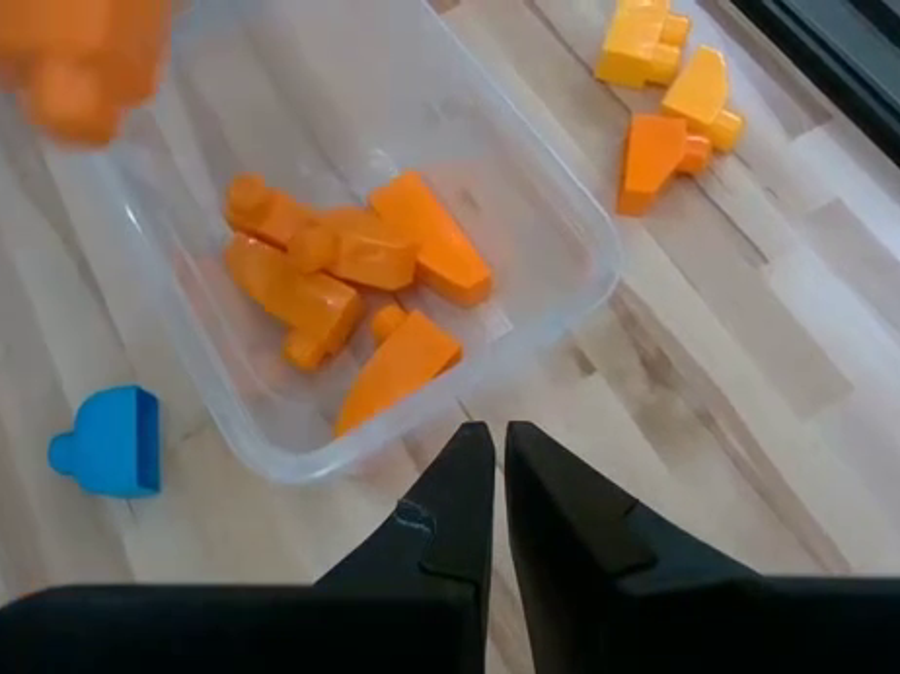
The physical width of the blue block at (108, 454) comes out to 0.061m.
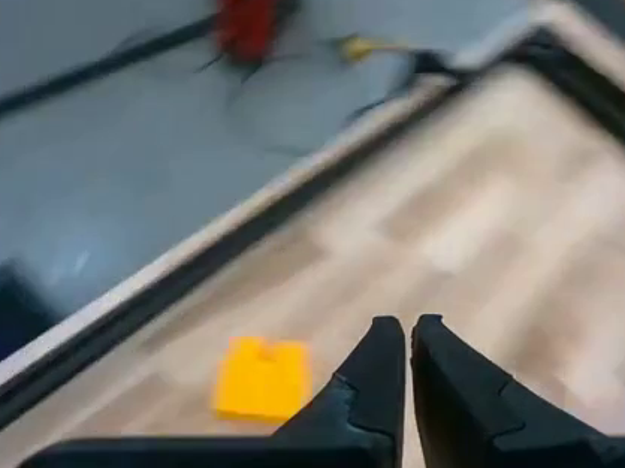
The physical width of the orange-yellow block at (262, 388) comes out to 0.064m.
